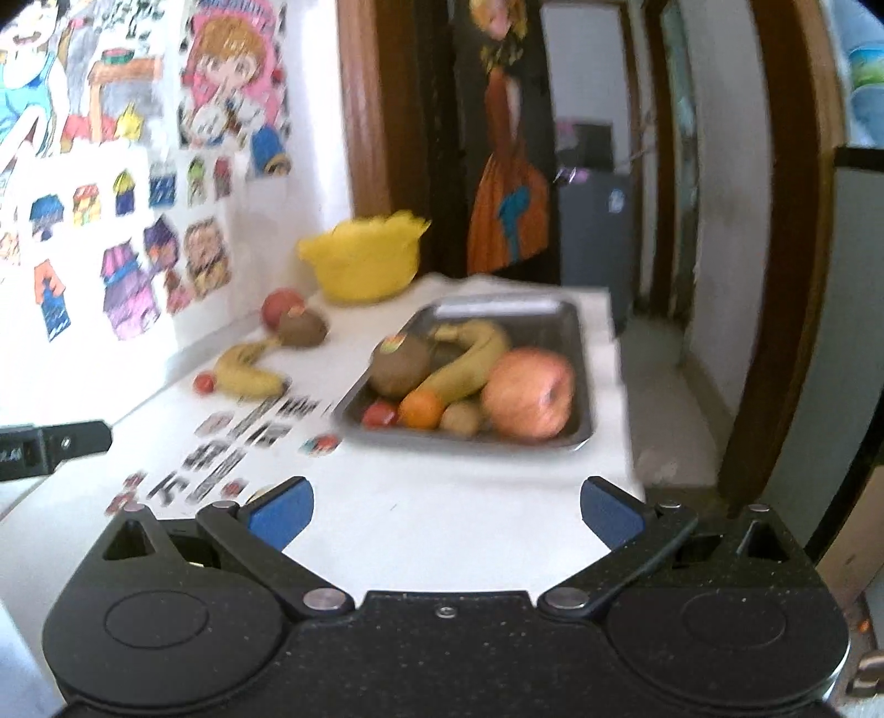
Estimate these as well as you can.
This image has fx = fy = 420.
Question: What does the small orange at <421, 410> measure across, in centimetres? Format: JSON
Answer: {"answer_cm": 3.1}

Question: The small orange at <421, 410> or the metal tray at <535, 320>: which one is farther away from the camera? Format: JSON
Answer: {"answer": "metal tray"}

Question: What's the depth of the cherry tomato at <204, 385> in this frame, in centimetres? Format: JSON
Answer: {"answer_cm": 39.3}

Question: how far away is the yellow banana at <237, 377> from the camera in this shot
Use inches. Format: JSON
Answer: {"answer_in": 15.0}

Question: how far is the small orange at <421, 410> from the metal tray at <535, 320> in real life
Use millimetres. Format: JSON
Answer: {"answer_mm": 239}

